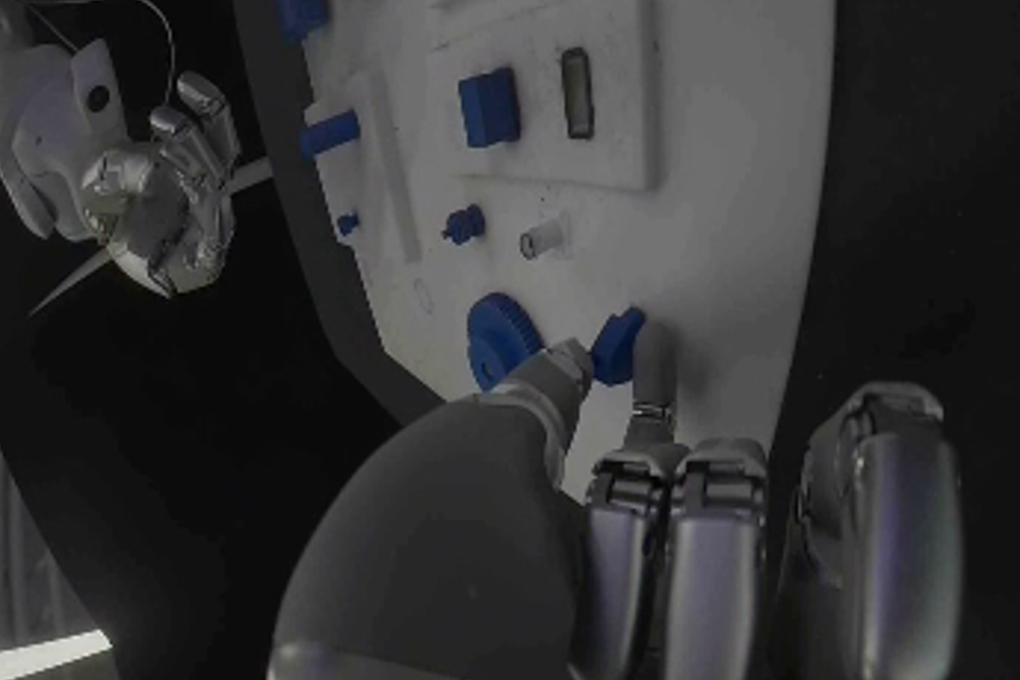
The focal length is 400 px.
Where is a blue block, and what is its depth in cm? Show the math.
Pixel: (486, 104)
Opposite edges: (484, 74), (495, 144)
Apparent span = √((495 - 484)² + (144 - 74)²) = 71 px
True span ≈ 2.2 cm
Distance = focal length × true span / apparent span = 400 × 2.2 / 71 = 12.4 cm
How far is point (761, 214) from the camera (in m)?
0.107
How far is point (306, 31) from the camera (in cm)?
21.7
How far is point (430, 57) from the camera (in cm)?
16.1
